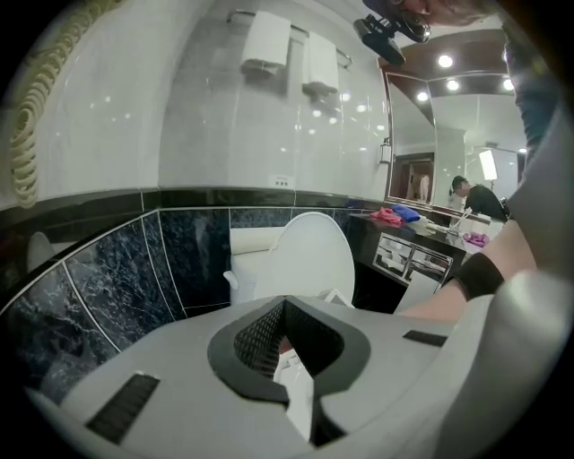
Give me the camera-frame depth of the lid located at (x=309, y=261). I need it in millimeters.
356 millimeters
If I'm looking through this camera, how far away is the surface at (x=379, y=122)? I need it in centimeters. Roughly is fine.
61 centimeters
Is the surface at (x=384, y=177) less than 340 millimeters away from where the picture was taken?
No
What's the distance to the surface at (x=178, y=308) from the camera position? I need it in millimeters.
386 millimeters
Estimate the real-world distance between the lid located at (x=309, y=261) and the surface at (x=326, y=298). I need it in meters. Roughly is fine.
0.18 meters
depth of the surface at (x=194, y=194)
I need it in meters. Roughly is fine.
0.36 meters
